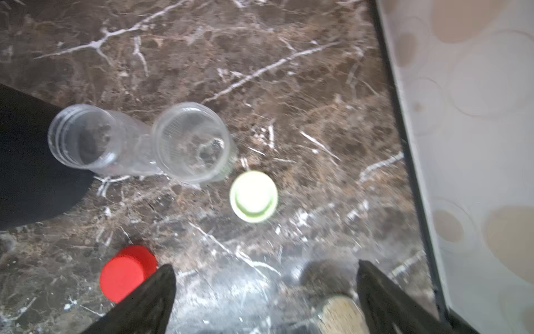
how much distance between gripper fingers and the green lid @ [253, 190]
0.221 metres

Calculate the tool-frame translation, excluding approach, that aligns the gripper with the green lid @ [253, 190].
left: 0.024 metres, down: 0.088 metres

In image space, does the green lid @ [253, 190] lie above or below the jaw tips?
above

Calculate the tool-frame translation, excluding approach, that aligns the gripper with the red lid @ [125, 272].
left: 0.210 metres, down: 0.166 metres

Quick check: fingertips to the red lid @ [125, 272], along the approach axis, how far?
0.117 metres

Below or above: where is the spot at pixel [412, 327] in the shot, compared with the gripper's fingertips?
below

